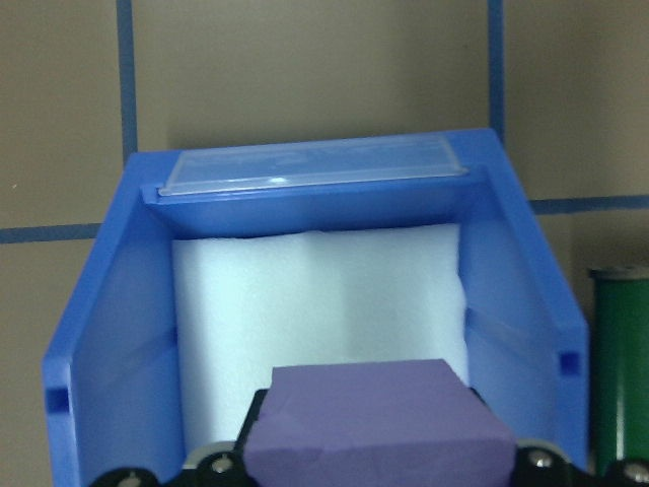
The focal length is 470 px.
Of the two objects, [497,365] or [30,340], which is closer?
[497,365]

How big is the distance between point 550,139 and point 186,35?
244mm

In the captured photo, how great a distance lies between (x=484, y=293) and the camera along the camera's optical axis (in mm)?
249

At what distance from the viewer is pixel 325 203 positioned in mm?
257

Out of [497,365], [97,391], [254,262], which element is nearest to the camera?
[97,391]

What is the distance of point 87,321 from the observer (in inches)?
7.77

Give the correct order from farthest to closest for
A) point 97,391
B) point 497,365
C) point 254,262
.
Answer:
point 254,262, point 497,365, point 97,391

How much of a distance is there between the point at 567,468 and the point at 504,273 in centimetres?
12.8

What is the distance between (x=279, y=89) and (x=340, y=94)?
0.130 ft

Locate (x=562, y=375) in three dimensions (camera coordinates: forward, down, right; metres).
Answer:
(0.178, 0.050, 0.089)

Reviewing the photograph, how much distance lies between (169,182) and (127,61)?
0.110 metres

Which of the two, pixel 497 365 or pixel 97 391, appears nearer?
pixel 97 391

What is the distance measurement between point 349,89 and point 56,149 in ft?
0.642

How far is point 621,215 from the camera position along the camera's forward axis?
0.302m

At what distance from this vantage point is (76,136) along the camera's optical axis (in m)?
0.307

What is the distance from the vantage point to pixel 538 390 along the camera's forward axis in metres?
0.193

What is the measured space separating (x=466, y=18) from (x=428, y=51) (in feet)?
0.105

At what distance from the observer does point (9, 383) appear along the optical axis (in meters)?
0.311

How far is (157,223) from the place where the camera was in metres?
0.264

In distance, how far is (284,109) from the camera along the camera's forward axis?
11.99 inches

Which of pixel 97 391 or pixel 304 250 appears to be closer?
pixel 97 391

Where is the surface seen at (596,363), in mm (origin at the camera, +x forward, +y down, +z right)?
(249, 64, 143)

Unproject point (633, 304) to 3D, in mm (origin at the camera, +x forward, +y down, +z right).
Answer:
(236, 31, 154)
